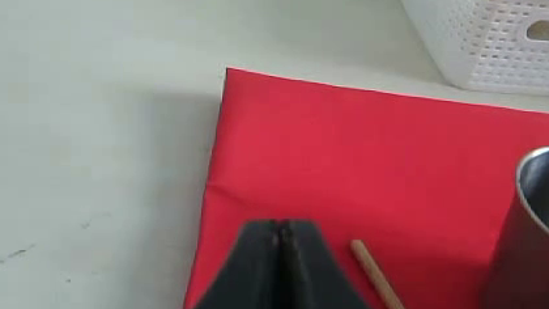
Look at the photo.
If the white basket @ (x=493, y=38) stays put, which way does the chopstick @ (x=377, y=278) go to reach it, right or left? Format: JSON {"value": "right"}
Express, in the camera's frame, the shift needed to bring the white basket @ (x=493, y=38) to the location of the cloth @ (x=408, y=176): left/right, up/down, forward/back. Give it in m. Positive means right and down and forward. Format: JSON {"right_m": -0.075, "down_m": 0.089, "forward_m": -0.071}
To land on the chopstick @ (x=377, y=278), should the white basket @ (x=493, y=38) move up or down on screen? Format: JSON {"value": "down"}
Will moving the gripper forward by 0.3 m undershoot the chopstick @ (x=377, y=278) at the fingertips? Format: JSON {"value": false}
